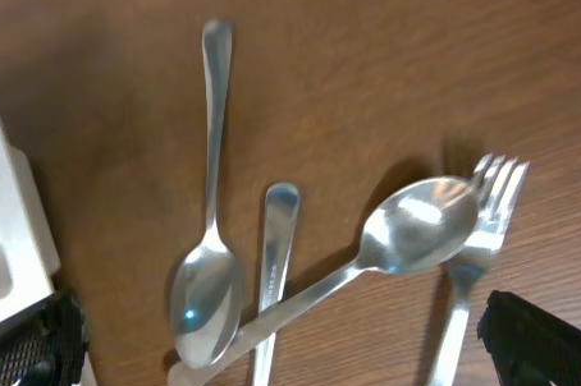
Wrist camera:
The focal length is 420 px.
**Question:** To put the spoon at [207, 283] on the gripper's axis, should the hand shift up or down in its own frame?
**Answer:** down

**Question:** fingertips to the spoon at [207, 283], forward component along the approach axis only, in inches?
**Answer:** approximately 4.2 inches

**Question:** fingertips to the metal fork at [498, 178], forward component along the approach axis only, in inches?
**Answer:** approximately 4.6 inches

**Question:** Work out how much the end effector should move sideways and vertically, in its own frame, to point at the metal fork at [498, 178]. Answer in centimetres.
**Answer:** right: 10.9 centimetres and down: 2.5 centimetres

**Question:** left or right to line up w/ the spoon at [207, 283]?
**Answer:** left

